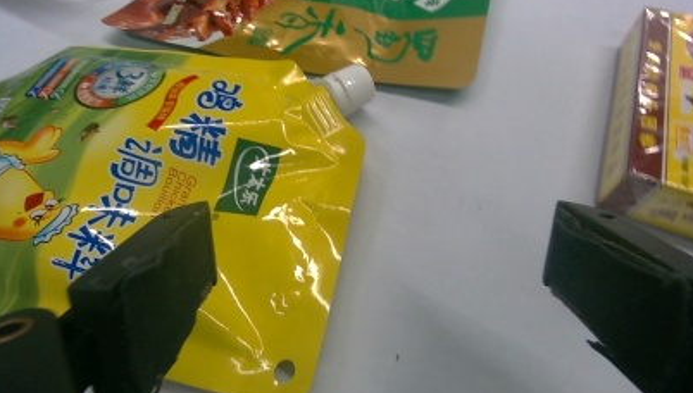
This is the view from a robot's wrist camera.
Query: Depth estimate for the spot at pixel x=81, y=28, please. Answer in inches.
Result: 9.8 in.
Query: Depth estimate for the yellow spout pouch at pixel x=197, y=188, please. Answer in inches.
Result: 5.9 in.
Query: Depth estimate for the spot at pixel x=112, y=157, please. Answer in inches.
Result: 6.0 in.
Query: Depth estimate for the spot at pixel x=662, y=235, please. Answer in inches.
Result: 5.7 in.
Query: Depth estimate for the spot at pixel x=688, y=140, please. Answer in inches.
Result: 5.5 in.
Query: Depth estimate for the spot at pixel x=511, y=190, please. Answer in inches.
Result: 6.5 in.
